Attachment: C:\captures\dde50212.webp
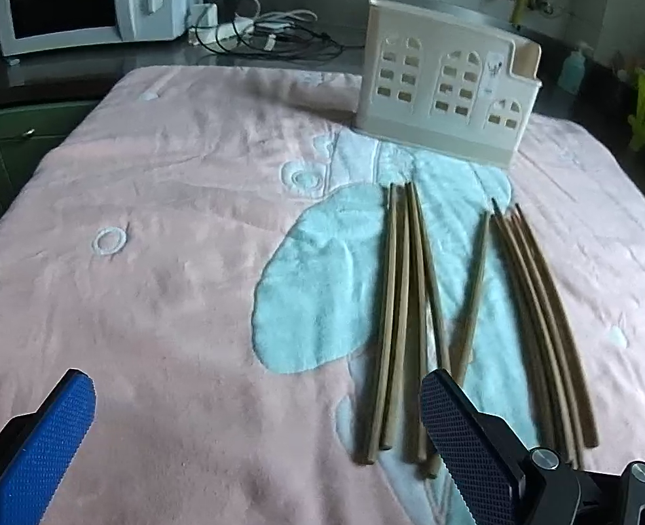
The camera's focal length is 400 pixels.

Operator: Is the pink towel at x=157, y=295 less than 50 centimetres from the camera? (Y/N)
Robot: Y
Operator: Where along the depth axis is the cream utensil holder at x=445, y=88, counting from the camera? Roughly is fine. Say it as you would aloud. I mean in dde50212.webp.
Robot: Thirty-seven centimetres
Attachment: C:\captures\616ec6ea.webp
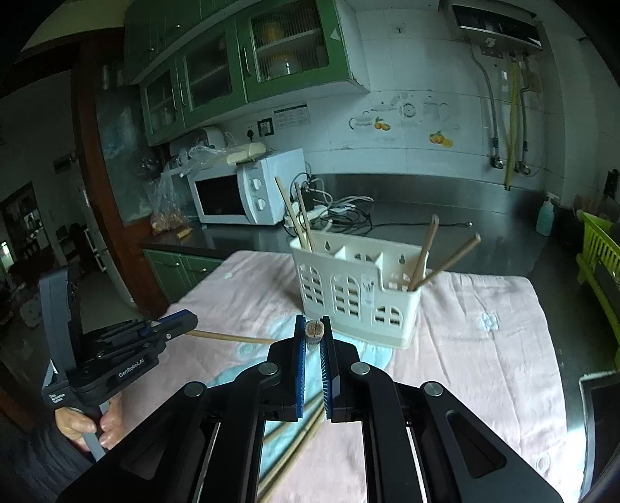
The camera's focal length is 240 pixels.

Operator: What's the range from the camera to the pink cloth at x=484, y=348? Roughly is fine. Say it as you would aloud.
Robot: Twenty-eight centimetres
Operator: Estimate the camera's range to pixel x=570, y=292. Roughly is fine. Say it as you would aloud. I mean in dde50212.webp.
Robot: Twenty-nine centimetres
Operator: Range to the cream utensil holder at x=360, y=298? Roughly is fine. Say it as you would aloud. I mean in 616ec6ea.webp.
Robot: Thirty-two centimetres
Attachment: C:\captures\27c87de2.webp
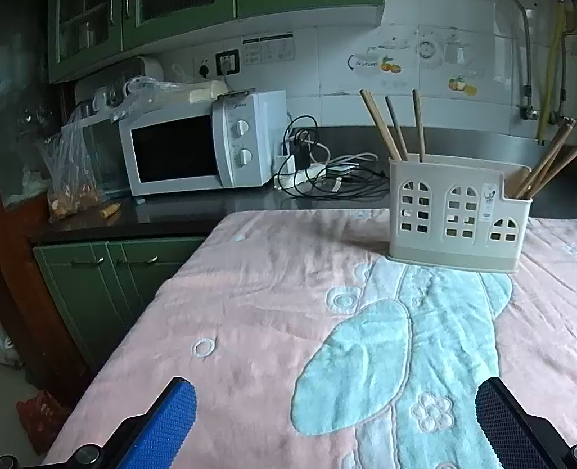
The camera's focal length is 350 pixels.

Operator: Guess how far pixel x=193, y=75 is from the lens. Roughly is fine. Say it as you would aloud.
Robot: One hundred fifteen centimetres
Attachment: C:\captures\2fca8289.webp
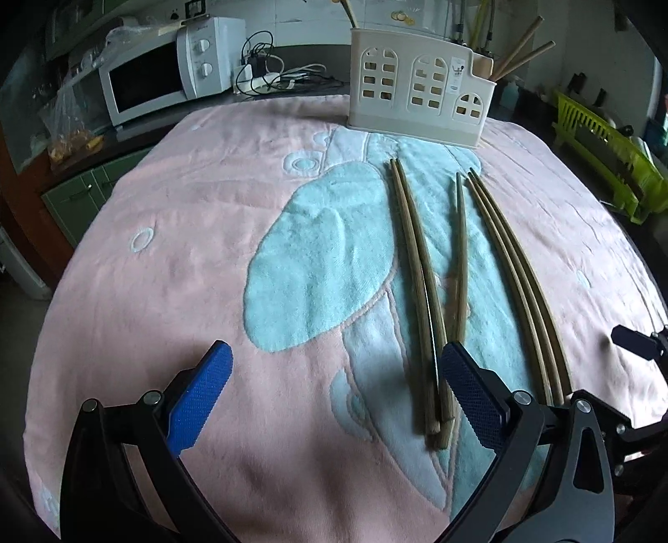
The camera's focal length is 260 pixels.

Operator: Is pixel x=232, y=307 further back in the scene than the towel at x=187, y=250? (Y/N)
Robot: N
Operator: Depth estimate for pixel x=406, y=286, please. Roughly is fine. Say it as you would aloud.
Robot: Fifteen centimetres
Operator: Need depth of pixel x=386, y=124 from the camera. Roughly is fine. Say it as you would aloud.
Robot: Twenty-nine centimetres
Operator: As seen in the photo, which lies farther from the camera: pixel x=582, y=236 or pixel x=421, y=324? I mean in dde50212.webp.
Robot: Pixel x=582, y=236
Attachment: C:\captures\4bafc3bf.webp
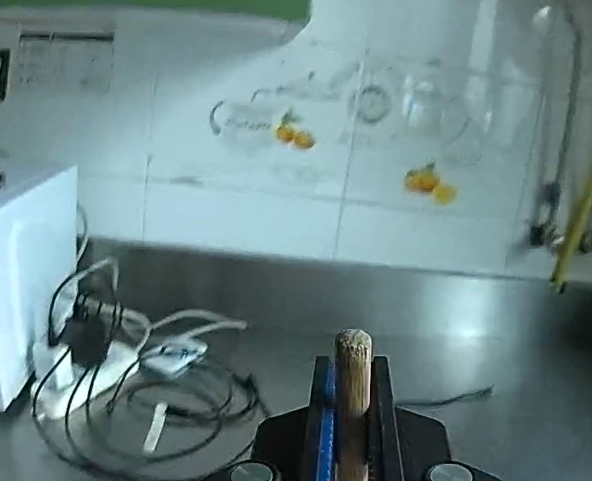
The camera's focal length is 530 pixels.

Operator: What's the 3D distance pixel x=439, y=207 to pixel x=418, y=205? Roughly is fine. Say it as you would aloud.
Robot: Four centimetres
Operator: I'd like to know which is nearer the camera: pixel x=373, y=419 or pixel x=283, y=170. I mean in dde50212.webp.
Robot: Pixel x=373, y=419
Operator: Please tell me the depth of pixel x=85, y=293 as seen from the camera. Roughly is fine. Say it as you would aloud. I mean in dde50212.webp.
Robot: Twenty-two centimetres
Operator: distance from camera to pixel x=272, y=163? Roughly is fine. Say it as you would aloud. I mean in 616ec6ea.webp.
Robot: Seventy-seven centimetres
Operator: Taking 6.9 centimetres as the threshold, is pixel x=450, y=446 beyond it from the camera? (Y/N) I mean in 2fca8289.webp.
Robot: Y
